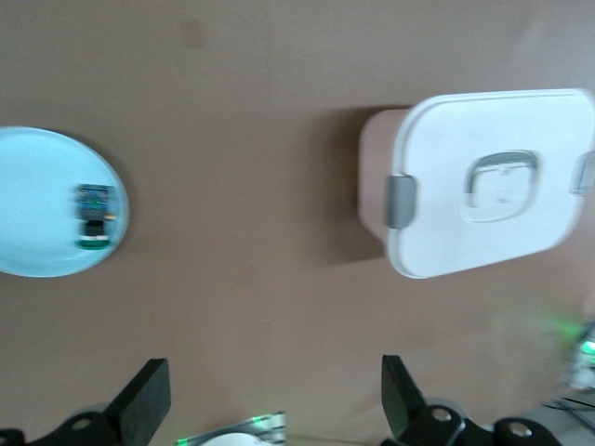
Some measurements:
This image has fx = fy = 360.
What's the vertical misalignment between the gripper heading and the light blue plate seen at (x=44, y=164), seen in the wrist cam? Up: 113 mm
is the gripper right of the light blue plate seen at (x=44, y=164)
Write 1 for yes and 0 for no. 1
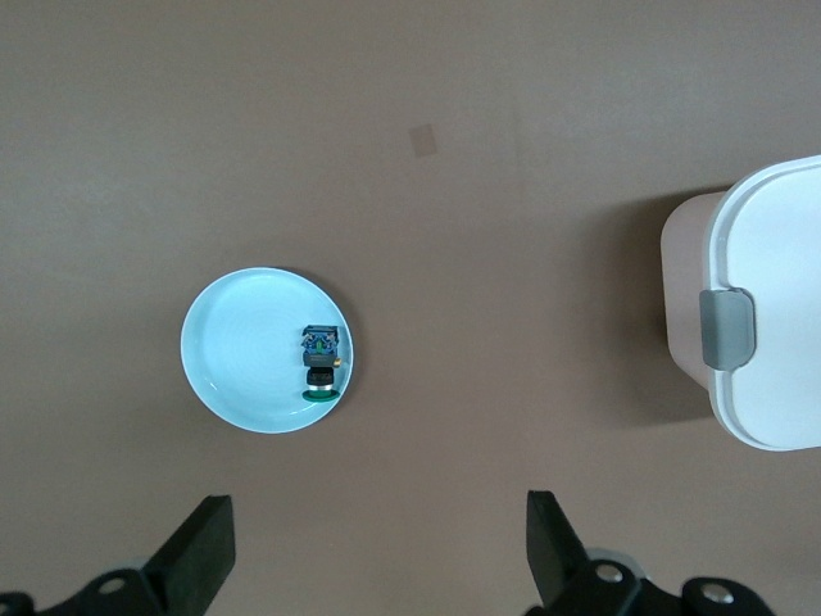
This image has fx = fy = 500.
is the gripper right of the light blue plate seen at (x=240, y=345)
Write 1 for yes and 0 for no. 1
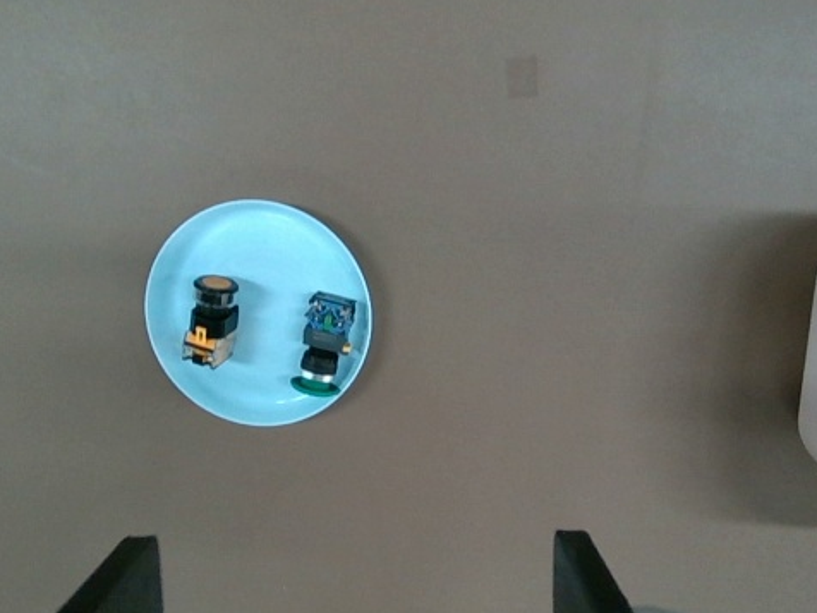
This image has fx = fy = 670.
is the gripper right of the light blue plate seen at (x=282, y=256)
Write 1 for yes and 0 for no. 1
